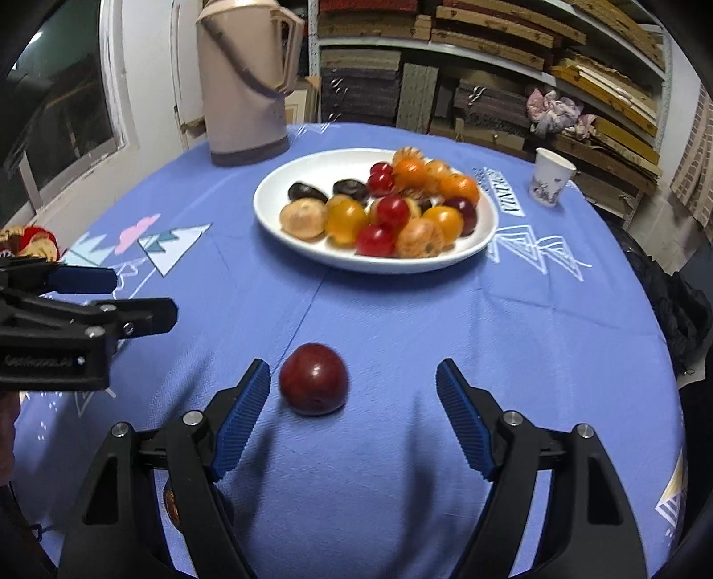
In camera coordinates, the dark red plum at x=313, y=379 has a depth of 136 millimeters.
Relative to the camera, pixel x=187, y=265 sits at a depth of 241 millimeters.
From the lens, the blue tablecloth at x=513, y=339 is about 189 millimeters away.
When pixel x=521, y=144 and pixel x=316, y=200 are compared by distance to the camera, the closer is pixel x=316, y=200.
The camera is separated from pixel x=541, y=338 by 188 millimeters.
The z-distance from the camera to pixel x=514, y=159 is 497 millimeters.
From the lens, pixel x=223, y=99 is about 328 millimeters away.
